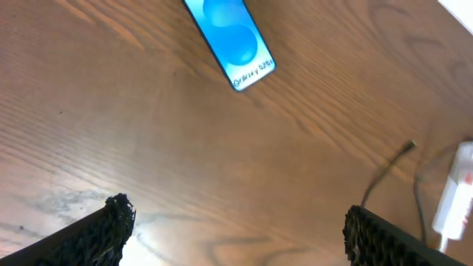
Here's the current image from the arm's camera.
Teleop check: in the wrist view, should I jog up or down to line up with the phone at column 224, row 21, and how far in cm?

6.5 centimeters up.

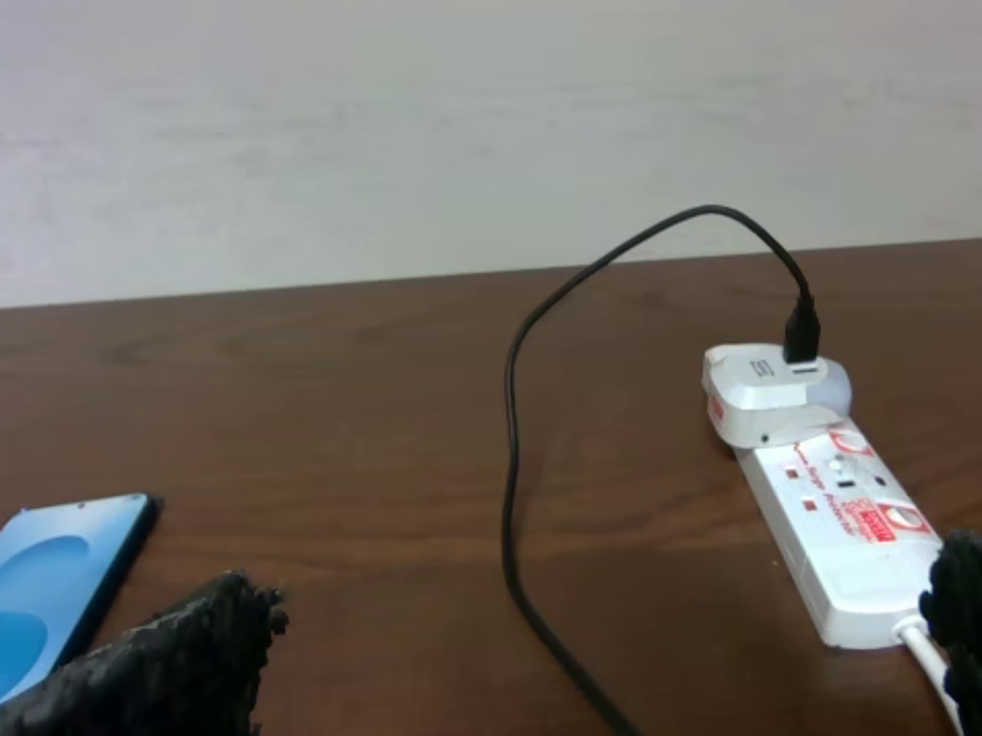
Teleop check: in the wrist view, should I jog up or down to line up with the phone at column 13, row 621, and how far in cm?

15.0 centimeters down.

